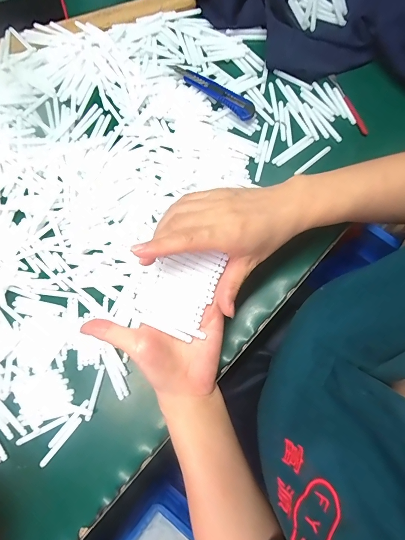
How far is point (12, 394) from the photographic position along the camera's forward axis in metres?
0.346

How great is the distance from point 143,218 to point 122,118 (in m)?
0.153

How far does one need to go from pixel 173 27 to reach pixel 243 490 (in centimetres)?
57.8

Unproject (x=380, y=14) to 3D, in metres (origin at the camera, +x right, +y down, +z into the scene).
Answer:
(0.227, -0.325, 0.398)

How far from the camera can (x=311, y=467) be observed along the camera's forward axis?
20.5 centimetres

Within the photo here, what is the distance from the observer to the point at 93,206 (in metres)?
0.391

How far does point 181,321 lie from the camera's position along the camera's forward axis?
0.921 feet

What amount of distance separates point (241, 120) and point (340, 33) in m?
0.190

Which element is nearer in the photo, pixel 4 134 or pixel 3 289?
pixel 3 289

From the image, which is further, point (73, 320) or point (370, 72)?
point (370, 72)

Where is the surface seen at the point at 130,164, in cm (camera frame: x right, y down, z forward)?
(-9.3, -13.7, 40.4)

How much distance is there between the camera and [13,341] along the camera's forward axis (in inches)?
14.16

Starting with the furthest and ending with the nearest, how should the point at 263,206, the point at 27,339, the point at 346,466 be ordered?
the point at 27,339
the point at 263,206
the point at 346,466

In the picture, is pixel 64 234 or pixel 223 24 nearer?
pixel 64 234

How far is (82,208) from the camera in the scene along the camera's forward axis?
1.284 ft

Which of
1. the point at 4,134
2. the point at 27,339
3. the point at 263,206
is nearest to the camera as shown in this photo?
the point at 263,206

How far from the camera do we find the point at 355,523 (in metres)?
0.177

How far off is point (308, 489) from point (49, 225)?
1.226 feet

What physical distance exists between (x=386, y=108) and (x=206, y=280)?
1.107ft

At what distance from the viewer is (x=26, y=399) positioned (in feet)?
1.125

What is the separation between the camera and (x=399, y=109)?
402 mm

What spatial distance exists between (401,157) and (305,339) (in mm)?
205

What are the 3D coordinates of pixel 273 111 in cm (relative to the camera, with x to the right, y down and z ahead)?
(9.5, -21.3, 41.9)
